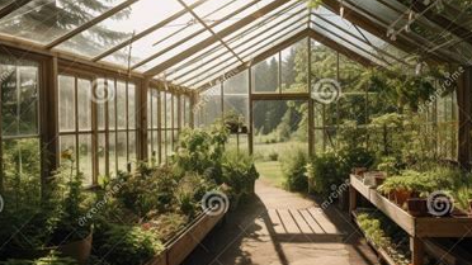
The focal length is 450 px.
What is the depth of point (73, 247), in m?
3.660
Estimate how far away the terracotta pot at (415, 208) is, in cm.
395.3
